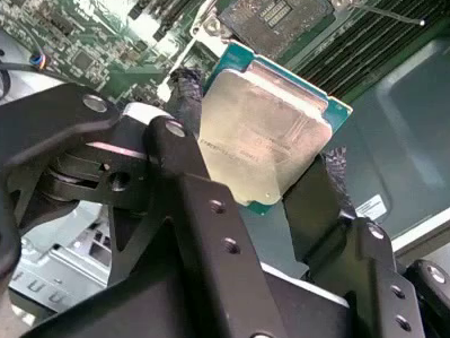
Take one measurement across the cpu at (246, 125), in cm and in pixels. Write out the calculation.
Physical size ≈ 4.2 cm
Opposite edges: (202, 99), (309, 164)
Apparent size = √((309 - 202)² + (164 - 99)²) = 125 px
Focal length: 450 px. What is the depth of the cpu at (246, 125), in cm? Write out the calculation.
Distance = focal length × physical size / apparent size = 450 × 4.2 / 125 = 15.1 cm
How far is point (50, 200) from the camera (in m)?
0.105
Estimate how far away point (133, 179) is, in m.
0.110
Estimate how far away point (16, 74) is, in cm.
34.5
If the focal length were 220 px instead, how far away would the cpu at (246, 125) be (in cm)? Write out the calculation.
Distance = focal length × physical size / apparent size = 220 × 4.2 / 125 = 7.4 cm
